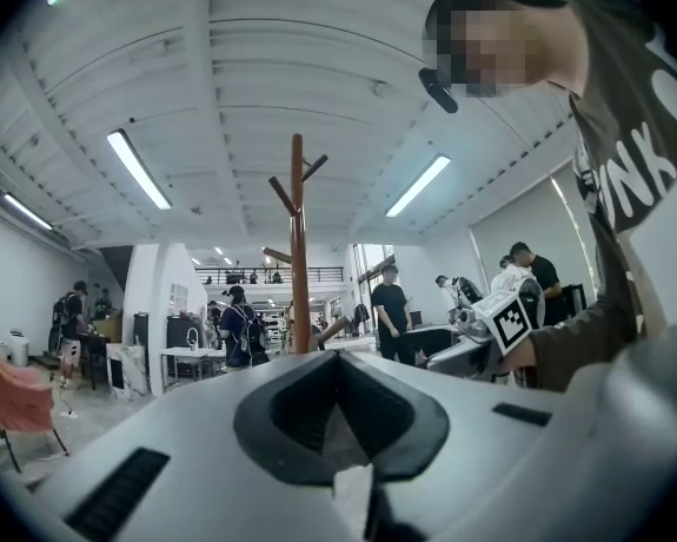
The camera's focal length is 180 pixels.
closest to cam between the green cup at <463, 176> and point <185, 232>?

Not in the image

